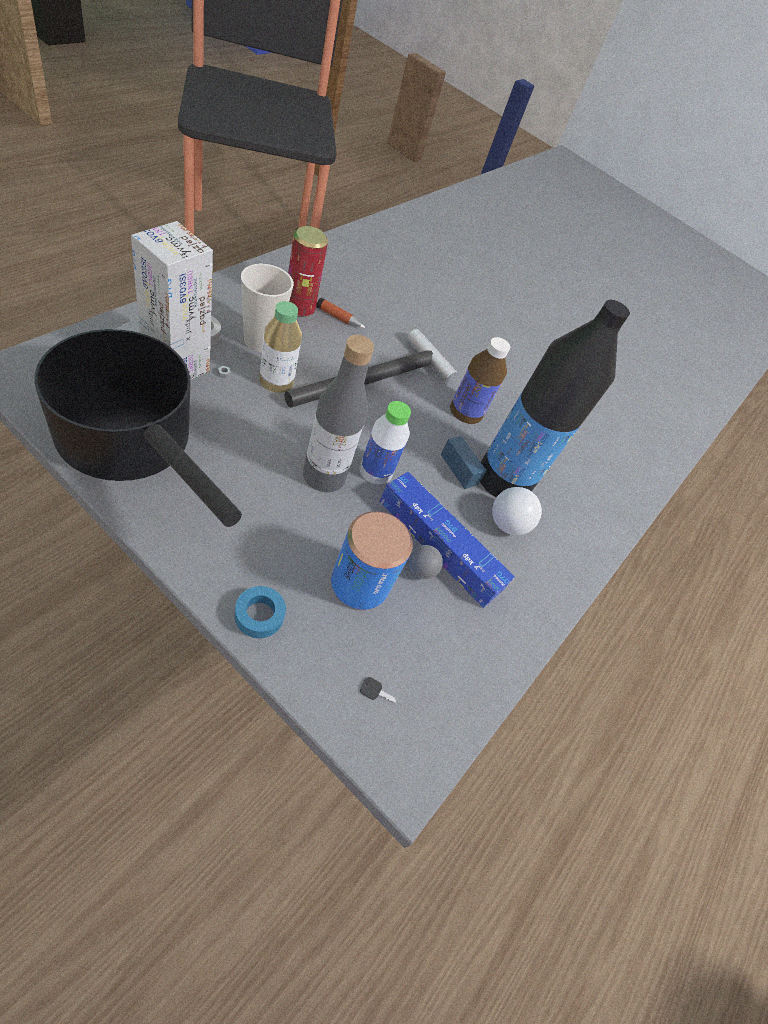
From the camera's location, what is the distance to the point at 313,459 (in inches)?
30.77

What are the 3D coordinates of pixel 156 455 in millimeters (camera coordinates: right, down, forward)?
(-278, -69, 745)

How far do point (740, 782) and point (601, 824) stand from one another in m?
0.407

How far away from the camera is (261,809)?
1.172 meters

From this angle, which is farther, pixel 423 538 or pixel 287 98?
pixel 287 98

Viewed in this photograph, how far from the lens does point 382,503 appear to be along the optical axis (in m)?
0.832

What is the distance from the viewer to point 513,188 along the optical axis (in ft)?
4.879

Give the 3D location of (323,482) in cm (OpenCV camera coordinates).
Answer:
(-8.0, -3.9, 80.5)

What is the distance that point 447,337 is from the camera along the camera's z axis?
108.4cm

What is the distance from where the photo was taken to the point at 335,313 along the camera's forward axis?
1025 mm

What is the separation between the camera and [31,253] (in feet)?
6.170

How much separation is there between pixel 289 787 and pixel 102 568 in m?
0.631

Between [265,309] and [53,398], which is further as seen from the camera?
[265,309]

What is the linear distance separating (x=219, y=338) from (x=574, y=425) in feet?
1.780

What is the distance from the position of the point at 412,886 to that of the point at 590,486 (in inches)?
32.51

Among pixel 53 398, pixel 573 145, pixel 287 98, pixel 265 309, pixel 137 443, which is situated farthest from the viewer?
pixel 287 98

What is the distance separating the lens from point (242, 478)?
80.2 cm
